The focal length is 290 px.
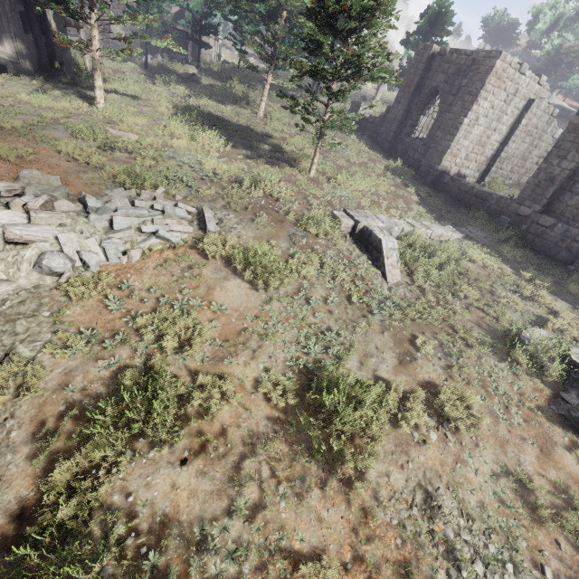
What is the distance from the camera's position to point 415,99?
62.8ft

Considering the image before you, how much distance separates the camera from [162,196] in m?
9.06

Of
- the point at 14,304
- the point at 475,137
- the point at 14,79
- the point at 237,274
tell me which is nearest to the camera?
the point at 14,304

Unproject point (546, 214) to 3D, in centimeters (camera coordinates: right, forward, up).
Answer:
(1232, 1386, 357)

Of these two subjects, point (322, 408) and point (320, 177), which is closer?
point (322, 408)

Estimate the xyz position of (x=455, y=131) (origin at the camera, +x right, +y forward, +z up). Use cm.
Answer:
(961, 1677, 914)

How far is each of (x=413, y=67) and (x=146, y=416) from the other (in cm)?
2411

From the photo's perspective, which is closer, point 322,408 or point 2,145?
point 322,408

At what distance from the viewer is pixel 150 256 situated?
7516 millimetres

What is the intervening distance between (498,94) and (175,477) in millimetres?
22968

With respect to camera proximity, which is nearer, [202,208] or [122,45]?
[202,208]

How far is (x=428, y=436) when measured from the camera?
5879 millimetres

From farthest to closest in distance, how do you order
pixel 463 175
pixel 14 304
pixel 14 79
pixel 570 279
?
pixel 463 175, pixel 14 79, pixel 570 279, pixel 14 304

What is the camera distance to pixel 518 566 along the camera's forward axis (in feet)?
14.9

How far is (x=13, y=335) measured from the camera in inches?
205

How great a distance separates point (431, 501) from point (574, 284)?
1127cm

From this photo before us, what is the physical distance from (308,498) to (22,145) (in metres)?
12.3

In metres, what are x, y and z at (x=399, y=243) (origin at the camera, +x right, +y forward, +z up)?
(4.34, 11.44, 1.80)

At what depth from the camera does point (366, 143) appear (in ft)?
67.4

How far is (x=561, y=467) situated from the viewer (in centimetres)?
589

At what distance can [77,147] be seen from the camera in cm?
1012

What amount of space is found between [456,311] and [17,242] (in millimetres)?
11595

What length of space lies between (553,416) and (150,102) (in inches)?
896
